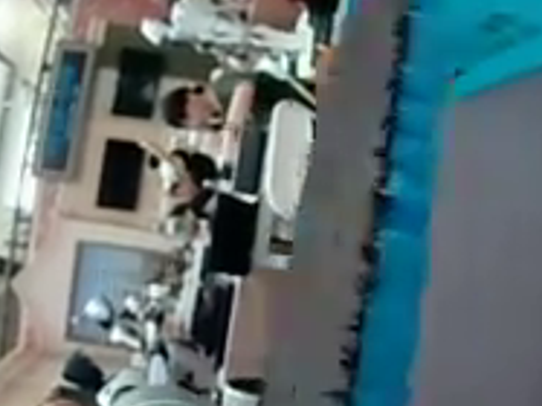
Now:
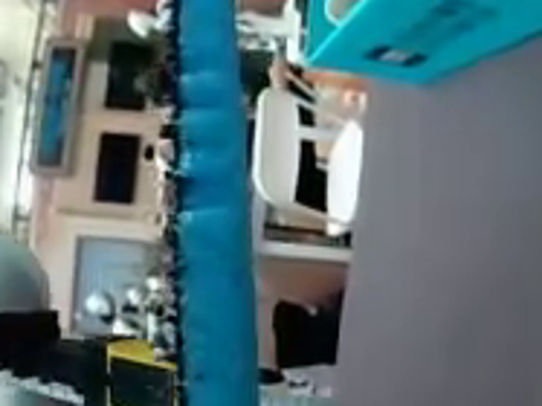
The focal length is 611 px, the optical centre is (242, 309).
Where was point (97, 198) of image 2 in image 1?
[99, 204]
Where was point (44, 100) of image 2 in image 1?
[52, 103]
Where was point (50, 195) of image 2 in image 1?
[53, 198]
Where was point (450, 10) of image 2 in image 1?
[494, 26]
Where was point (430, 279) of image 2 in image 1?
[453, 292]
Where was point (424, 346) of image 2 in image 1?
[445, 358]
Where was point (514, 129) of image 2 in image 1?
out of view
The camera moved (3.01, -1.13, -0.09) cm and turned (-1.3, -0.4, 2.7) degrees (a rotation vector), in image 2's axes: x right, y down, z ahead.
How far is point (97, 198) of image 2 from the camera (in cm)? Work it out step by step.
Same point in image 1: (99, 204)
Lens distortion: small
With the camera's turn undone = (99, 204) rotated by (1.3, 0.4, -2.7) degrees = (98, 197)
Parallax in x = 98 − 97 = 1 px, too small to triangulate
Depth by eye ≈ 692.9 cm
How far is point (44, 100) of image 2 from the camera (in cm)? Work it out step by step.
Same point in image 1: (52, 103)
Lens distortion: too large to triangulate
Depth by eye ≈ 681.7 cm
